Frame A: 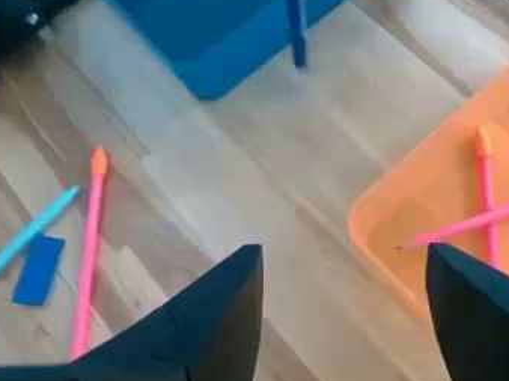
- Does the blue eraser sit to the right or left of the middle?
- left
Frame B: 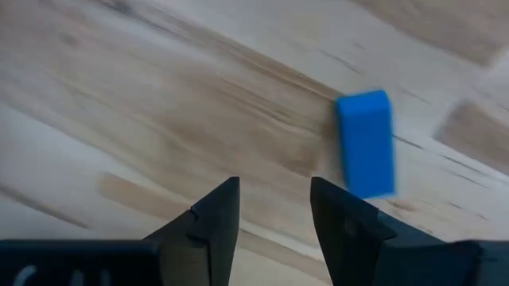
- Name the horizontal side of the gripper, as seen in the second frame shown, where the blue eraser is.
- right
